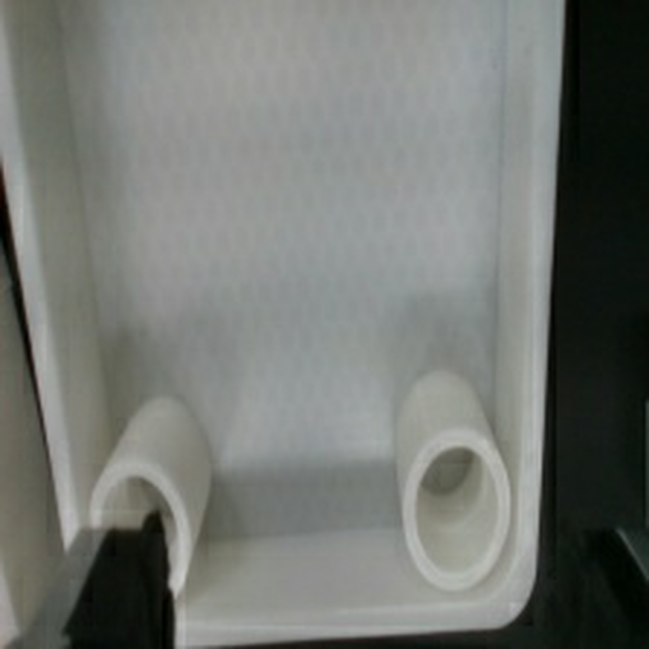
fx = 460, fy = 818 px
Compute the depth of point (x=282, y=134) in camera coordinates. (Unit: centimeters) 14.8
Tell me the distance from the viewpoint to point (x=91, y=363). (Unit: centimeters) 15.6
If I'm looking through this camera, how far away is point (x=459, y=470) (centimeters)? 16.6
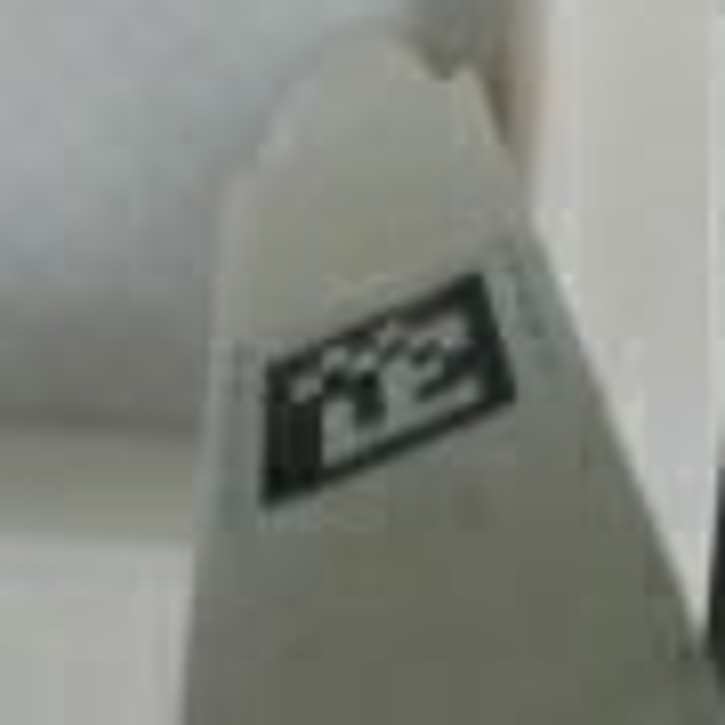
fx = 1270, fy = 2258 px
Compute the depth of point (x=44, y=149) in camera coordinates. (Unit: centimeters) 18.3
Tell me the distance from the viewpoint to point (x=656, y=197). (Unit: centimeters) 16.3
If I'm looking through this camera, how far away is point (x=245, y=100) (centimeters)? 18.4
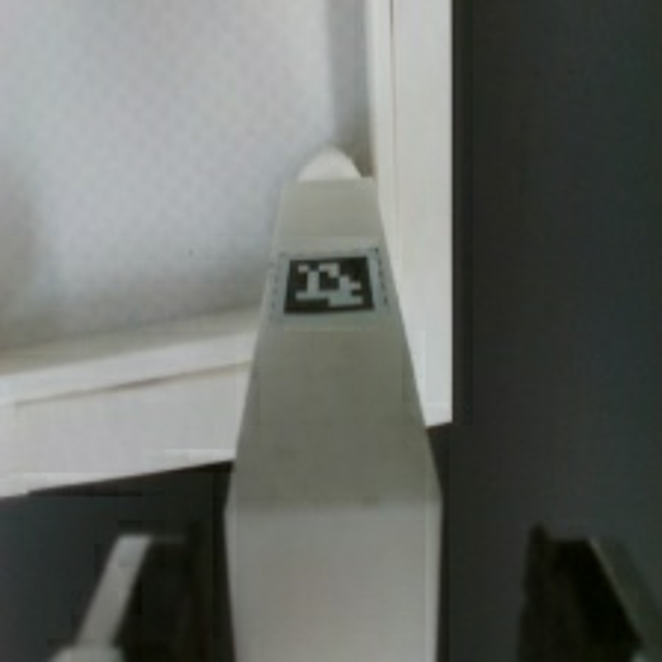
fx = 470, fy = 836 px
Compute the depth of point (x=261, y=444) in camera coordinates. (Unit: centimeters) 7.5
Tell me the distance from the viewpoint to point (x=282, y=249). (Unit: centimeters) 12.5
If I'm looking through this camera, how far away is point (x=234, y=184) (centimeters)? 19.9
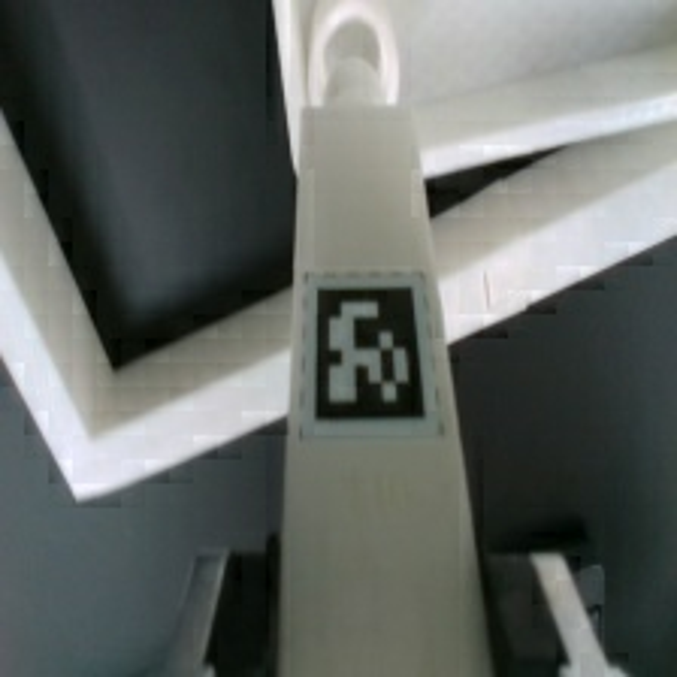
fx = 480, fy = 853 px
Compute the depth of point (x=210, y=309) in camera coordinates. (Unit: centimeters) 24.3
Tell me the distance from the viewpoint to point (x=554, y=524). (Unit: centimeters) 30.2
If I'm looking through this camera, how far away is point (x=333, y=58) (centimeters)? 17.1
